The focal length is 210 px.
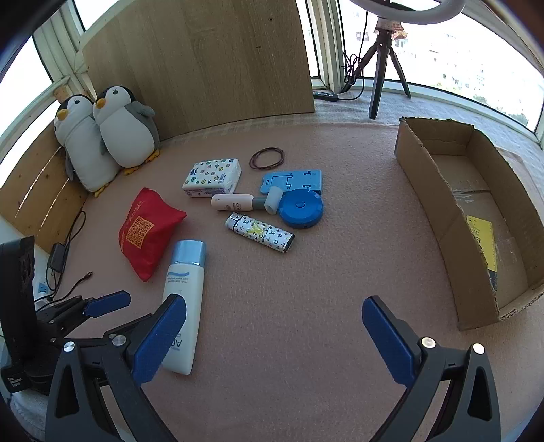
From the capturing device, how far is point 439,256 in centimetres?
17.4

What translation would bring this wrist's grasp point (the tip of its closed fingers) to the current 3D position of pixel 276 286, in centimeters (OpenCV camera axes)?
(0.2, 1.3, 7.3)

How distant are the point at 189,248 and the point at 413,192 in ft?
0.907

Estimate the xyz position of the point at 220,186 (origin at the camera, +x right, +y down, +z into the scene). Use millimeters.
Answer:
(-67, -64, 258)

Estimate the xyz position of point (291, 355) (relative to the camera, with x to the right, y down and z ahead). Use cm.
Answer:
(1.6, 10.7, 16.5)

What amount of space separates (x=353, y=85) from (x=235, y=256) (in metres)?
0.465

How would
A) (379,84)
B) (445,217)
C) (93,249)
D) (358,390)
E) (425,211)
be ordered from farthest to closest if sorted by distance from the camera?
(93,249) > (379,84) > (425,211) > (445,217) > (358,390)

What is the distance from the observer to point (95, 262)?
0.284 meters

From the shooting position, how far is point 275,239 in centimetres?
21.6

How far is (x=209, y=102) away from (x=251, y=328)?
1.394 feet

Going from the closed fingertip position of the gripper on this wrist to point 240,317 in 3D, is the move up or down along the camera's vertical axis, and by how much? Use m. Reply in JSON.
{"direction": "down", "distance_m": 0.043}

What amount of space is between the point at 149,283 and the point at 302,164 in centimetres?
26.3

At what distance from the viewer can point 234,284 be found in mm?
212

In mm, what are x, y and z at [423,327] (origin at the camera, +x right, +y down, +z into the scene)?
(141, 86, 146)

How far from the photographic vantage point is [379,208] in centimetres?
21.9

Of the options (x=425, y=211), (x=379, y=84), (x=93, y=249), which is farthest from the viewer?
(x=93, y=249)

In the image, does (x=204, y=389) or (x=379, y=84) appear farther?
(x=379, y=84)

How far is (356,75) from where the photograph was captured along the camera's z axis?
32.5 cm

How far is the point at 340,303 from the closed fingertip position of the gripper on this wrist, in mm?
83

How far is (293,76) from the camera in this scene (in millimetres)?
303

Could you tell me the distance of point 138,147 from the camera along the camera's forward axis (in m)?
0.360

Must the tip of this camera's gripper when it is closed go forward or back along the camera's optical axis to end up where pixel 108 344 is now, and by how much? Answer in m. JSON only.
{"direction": "back", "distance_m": 0.074}

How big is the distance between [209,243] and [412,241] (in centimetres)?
23.2

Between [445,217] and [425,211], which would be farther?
[425,211]

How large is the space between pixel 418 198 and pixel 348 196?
0.310 ft

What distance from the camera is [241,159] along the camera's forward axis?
1.037 ft
